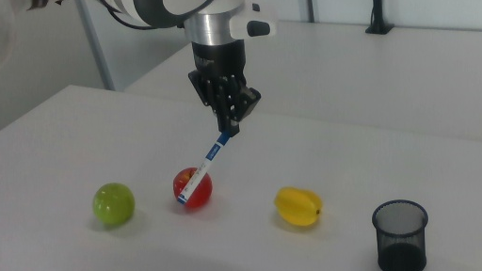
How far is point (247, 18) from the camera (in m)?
0.772
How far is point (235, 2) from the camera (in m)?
0.761
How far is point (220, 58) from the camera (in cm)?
80.3
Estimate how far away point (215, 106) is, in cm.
89.8
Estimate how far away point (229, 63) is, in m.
0.812
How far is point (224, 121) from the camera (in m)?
0.925
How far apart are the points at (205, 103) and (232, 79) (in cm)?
9.5
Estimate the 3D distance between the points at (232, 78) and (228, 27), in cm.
8.8
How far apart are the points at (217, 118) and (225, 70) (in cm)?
11.9
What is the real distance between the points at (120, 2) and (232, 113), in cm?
26.3
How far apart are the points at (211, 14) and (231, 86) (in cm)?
12.6
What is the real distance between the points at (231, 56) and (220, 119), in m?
0.140
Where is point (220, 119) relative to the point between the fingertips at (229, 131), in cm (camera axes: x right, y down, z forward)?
-1.2, -1.8, -1.6
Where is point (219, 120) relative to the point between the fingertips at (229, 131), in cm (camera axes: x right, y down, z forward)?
-1.3, -1.6, -1.7
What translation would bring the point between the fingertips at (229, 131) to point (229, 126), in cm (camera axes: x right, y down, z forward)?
0.3, -0.7, -2.7
